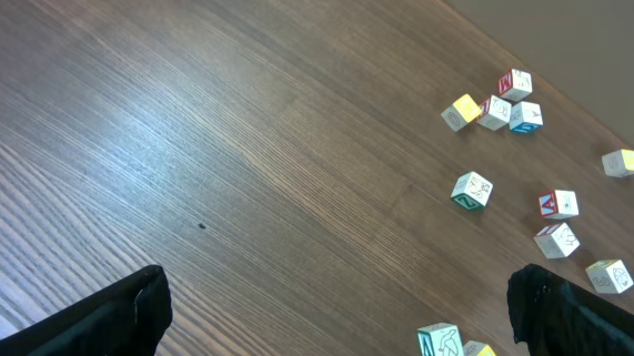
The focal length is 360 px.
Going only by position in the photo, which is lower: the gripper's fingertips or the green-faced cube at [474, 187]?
The gripper's fingertips.
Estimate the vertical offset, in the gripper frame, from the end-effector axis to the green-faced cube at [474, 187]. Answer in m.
0.137 m down.
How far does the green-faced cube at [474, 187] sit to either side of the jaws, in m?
0.145 m right.
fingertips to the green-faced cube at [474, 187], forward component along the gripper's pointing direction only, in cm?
Approximately 27.8 cm.
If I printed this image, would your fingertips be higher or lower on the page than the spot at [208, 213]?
Lower.
